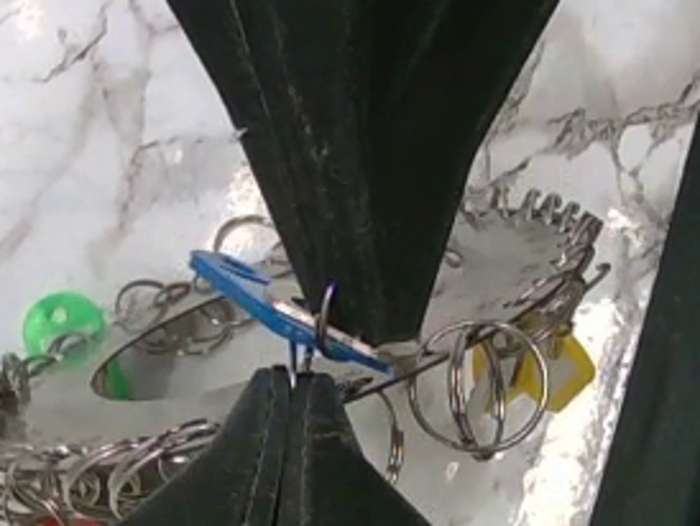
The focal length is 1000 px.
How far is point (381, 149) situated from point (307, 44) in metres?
0.02

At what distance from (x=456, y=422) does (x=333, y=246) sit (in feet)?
0.53

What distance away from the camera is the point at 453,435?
0.28 m

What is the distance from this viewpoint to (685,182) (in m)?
0.32

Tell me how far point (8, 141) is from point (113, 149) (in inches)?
1.24

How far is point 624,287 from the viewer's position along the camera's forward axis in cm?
30.2

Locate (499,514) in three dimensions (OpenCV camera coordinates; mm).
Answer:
(41, 69, 276)

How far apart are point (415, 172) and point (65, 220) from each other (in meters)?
0.19

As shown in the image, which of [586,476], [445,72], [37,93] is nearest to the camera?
[445,72]

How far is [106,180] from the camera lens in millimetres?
300

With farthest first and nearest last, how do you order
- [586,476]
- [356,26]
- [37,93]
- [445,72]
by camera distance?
[37,93] → [586,476] → [445,72] → [356,26]

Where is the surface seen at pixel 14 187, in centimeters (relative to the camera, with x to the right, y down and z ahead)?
(-10.0, -2.2, 29.6)

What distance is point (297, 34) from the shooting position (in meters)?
0.10

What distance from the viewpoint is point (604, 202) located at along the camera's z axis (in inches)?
12.27

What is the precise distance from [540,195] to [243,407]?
0.20 metres

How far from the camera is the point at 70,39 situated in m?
0.32

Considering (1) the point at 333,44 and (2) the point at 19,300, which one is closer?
(1) the point at 333,44

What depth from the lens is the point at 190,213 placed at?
298mm

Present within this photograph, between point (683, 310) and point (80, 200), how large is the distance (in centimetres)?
18.4

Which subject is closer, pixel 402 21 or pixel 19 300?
pixel 402 21

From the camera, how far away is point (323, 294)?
5.34 inches

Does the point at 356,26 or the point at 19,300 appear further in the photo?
the point at 19,300

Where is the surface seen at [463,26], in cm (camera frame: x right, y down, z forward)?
(1.4, -2.9, 12.5)
